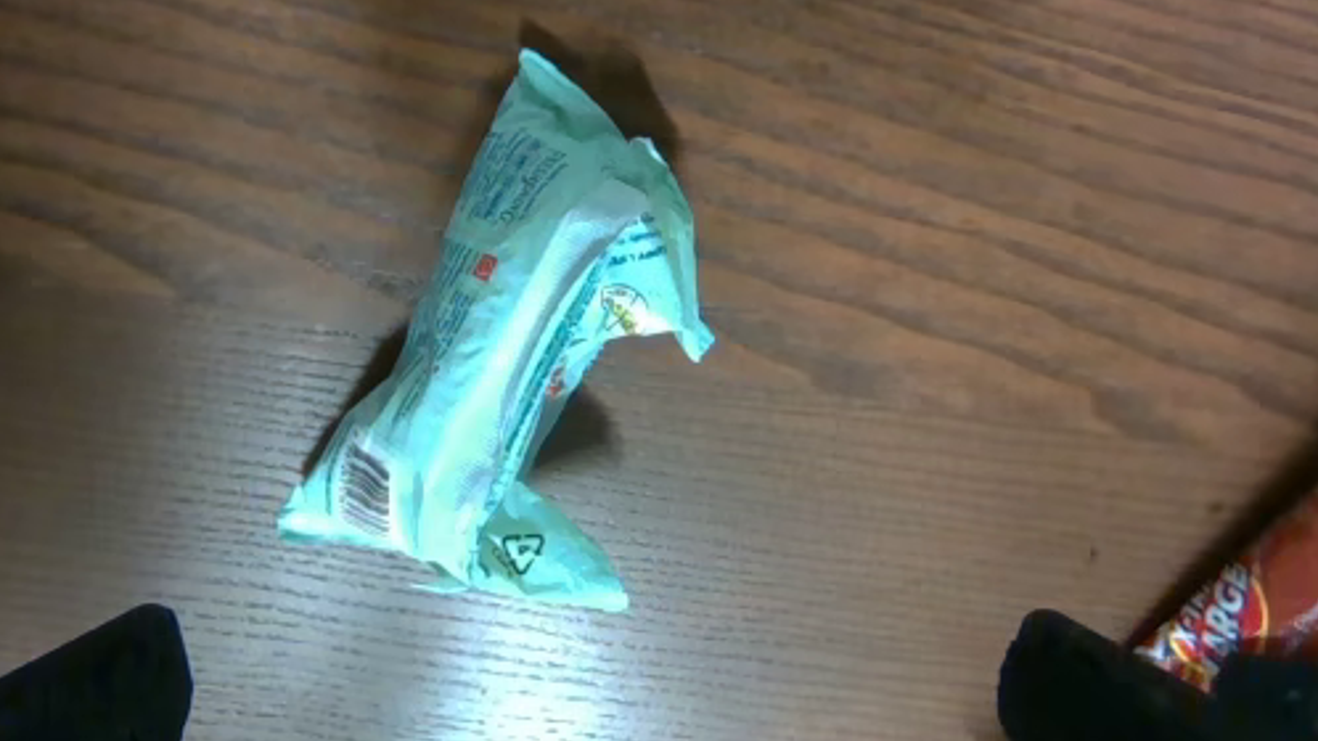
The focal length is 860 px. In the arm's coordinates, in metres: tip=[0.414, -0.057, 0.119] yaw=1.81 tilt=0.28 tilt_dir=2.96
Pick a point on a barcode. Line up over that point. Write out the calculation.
Barcode: pixel (361, 469)
Going straight down, the gripper lands at: (538, 445)
Error right in the picture ≈ -0.037 m
Error up in the picture ≈ -0.007 m
Picture right, in the arm's axes = (cos(yaw), sin(yaw)) = (cos(1.81), sin(1.81)) = (-0.237, 0.972)
Picture up, in the arm's axes = (-sin(yaw), cos(yaw)) = (-0.972, -0.237)
Move = error right * picture right + error up * picture up = -0.037 * (-0.237, 0.972) + (-0.007) * (-0.972, -0.237) = (0.016, -0.034) m
Target = tip + move = (0.414, -0.057) + (0.016, -0.034) = (0.430, -0.091) m
Length of the move = sqrt(0.016^2 + (-0.034)^2) = 0.038 m
Lined up before moving (within 0.02 m)? 0.038 >= 0.02, so no
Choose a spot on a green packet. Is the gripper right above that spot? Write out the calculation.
Green packet: pixel (567, 247)
Going straight down, the gripper lands at: (538, 445)
Error right in the picture ≈ 0.006 m
Error up in the picture ≈ 0.040 m
Picture right, in the arm's axes = (cos(yaw), sin(yaw)) = (cos(1.81), sin(1.81)) = (-0.237, 0.972)
Picture up, in the arm's axes = (-sin(yaw), cos(yaw)) = (-0.972, -0.237)
Move = error right * picture right + error up * picture up = 0.006 * (-0.237, 0.972) + 0.040 * (-0.972, -0.237) = (-0.040, -0.004) m
Target = tip + move = (0.414, -0.057) + (-0.040, -0.004) = (0.374, -0.061) m
Length of the move = sqrt((-0.040)^2 + (-0.004)^2) = 0.040 m
Lined up (within 0.02 m)? 0.040 >= 0.02, so no
